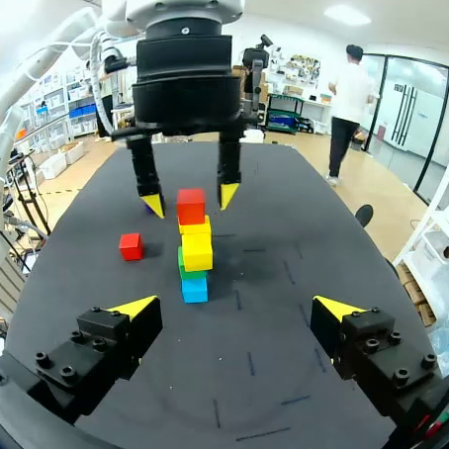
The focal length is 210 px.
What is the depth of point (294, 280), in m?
0.296
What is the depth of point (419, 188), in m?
2.470
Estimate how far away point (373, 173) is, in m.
2.751
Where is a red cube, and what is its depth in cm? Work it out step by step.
Location: (190, 203)
Edge pixels: (191, 189), (191, 224)
Size in pixels = 224 - 189 = 35 px
Actual size ~ 3.9 cm
Depth = focal length * actual size / size in pixels = 210 * 3.9 / 35 = 23.4 cm
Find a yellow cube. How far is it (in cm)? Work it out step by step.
Location: (196, 243)
Edge pixels: (196, 235), (198, 270)
Size in pixels = sqrt((198 - 196)**2 + (270 - 235)**2) = 35 px
Actual size ~ 3.8 cm
Depth = focal length * actual size / size in pixels = 210 * 3.8 / 35 = 22.8 cm
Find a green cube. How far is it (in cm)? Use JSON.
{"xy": [185, 275], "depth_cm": 23.9}
